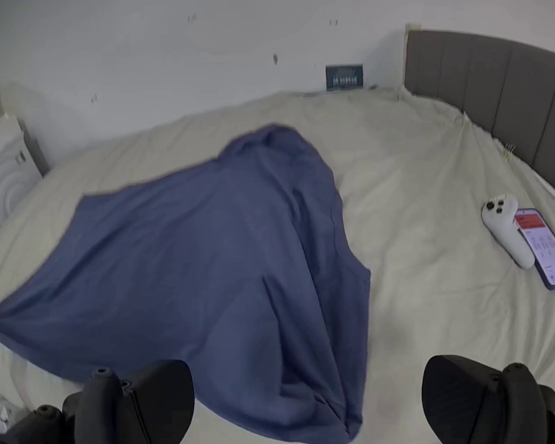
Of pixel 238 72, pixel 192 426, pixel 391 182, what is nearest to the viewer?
pixel 192 426

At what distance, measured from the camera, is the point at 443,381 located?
6.5 centimetres

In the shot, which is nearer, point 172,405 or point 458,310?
point 172,405

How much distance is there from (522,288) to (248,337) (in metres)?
0.346

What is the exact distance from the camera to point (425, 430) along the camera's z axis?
0.466 ft

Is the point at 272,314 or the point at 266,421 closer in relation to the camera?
the point at 266,421

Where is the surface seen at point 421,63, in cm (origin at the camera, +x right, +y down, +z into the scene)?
(52.0, -62.9, 72.0)

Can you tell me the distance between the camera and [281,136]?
500mm

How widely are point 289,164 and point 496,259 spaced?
1.231ft

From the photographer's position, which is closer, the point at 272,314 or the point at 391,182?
the point at 272,314

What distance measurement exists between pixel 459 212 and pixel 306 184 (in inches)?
9.81

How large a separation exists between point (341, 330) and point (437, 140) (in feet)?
1.606

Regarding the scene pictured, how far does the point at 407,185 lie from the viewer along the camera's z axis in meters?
0.378

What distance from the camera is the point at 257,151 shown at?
1.590 ft

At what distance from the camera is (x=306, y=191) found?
375 millimetres

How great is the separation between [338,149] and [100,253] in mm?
512

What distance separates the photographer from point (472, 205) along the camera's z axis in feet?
1.049

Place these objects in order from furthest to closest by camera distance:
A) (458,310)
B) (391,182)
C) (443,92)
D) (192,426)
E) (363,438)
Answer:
(443,92) → (391,182) → (458,310) → (192,426) → (363,438)

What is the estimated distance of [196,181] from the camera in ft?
1.601

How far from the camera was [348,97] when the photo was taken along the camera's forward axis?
0.827 metres

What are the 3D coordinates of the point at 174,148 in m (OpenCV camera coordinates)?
(-0.317, -0.225, 0.702)

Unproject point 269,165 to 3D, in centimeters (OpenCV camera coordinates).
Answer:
(-1.5, -10.3, 44.9)

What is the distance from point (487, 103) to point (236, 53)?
98.6cm
